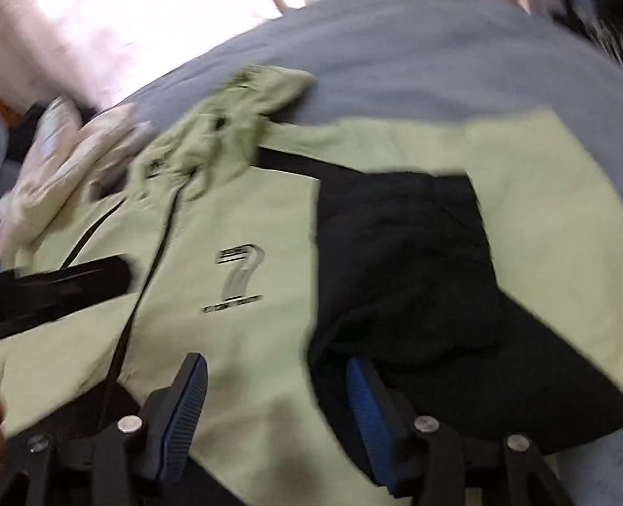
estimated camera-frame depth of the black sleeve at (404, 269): 0.133 meters
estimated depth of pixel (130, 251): 0.312 meters
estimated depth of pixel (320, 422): 0.141 meters
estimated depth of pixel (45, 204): 0.343 meters
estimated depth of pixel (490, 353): 0.120 meters
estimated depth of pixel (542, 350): 0.113 meters
